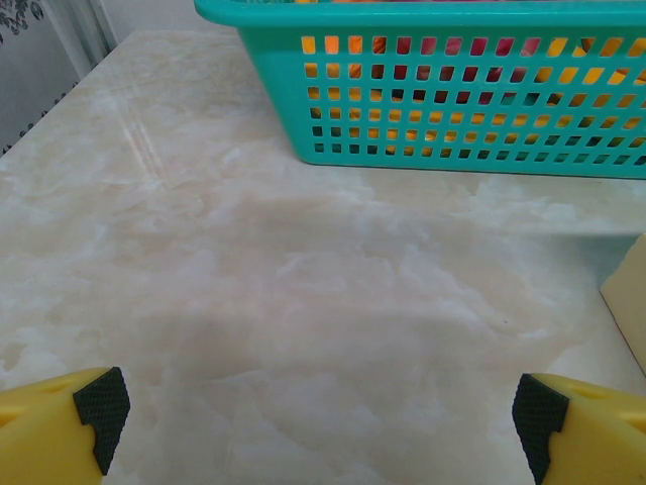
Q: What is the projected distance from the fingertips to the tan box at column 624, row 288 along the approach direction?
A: about 7.6 cm
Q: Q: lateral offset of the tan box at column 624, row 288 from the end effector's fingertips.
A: right: 13.1 cm
